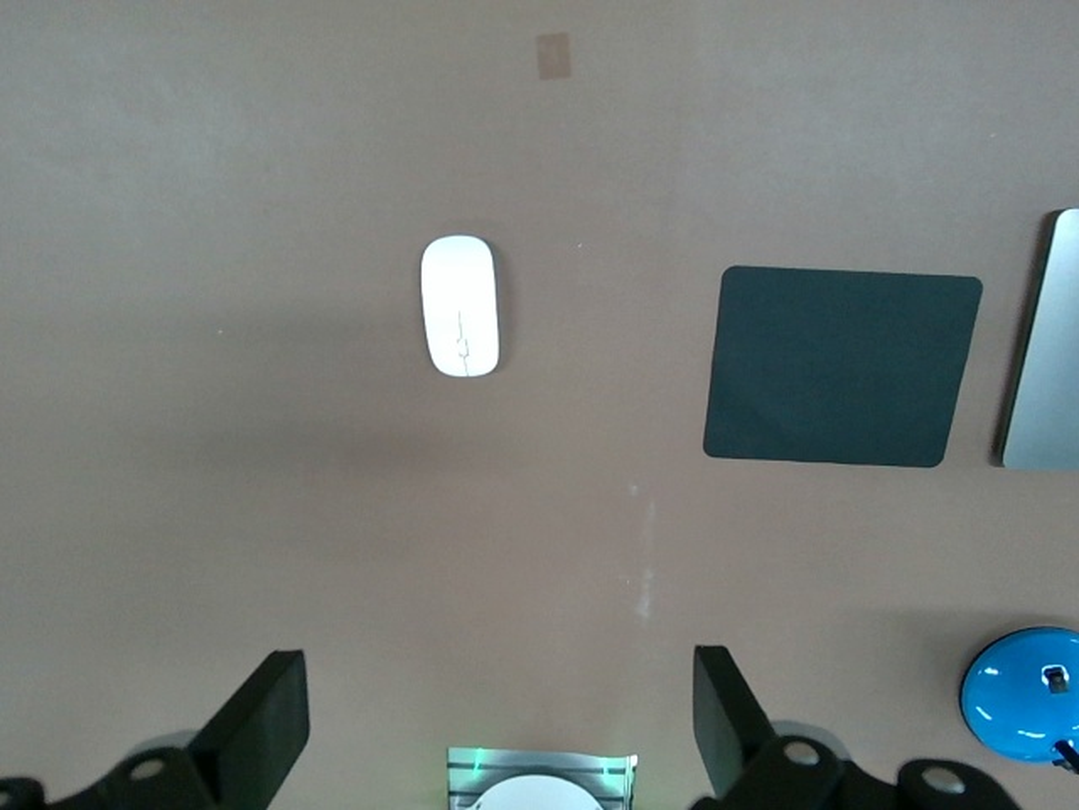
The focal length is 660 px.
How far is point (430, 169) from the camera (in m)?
0.50
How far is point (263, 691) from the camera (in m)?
0.13
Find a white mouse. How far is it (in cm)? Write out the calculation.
Pixel: (459, 262)
Opposite edges: (455, 235), (464, 374)
Size in pixels = sqrt((464 - 455)**2 + (374 - 235)**2) = 139 px
Real size ~ 11.2 cm
Depth = focal length * real size / size in pixels = 660 * 11.2 / 139 = 53.2 cm
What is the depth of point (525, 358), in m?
0.55
